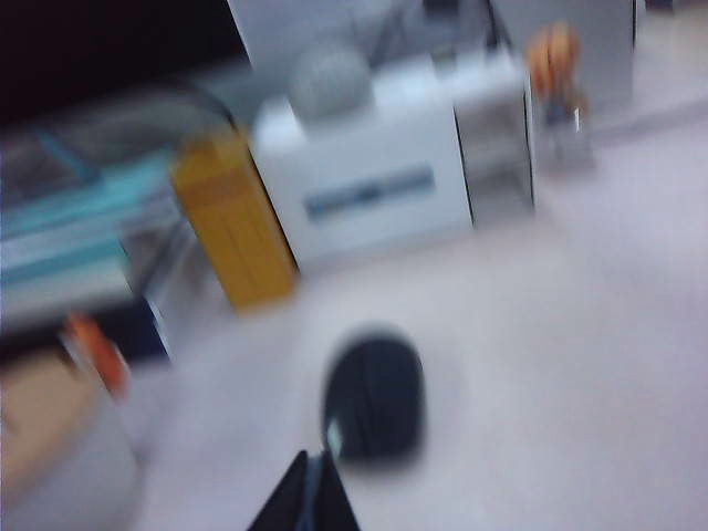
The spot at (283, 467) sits 0.310 meters from the camera.
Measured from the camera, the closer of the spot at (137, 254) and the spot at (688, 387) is the spot at (688, 387).
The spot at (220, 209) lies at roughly 0.406 meters from the camera.
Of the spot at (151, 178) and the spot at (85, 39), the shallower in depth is the spot at (85, 39).
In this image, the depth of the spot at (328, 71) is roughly 0.419 meters.
